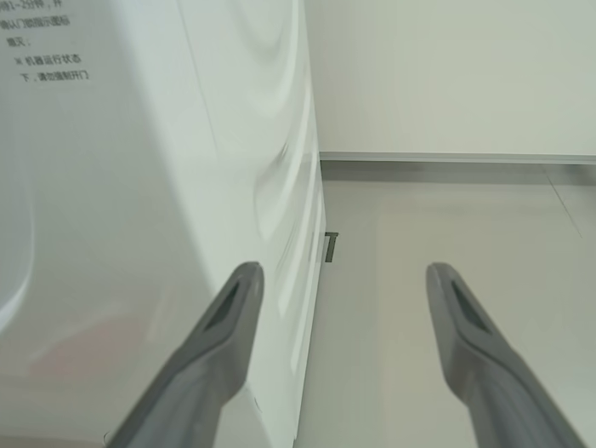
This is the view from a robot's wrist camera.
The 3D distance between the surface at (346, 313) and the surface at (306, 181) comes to 0.20 m.
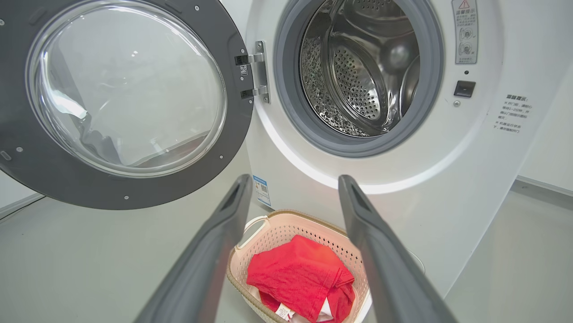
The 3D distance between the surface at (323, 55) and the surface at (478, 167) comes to 0.56 m.
